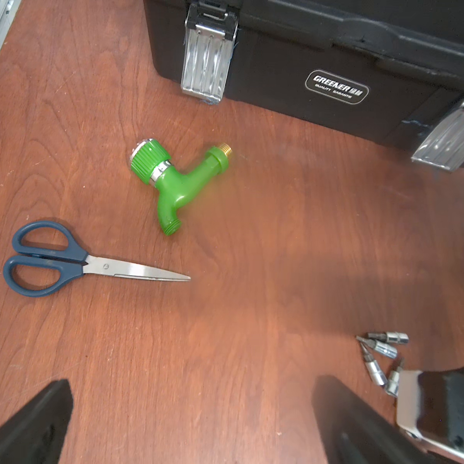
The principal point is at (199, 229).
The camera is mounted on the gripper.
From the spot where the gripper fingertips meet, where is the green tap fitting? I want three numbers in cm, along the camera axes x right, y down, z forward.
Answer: [-1.6, -9.7, 15.6]
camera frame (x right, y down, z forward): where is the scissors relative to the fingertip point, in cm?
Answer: [-11.7, -3.1, 15.0]
